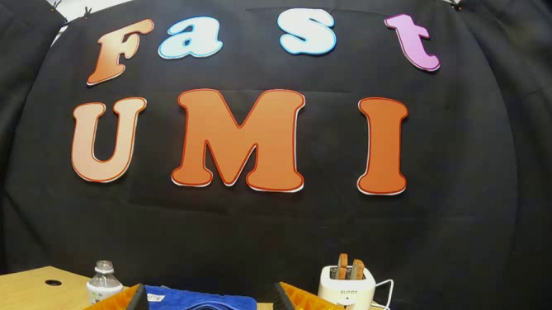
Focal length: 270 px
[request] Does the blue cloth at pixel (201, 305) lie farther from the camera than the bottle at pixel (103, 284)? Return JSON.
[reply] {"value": true}
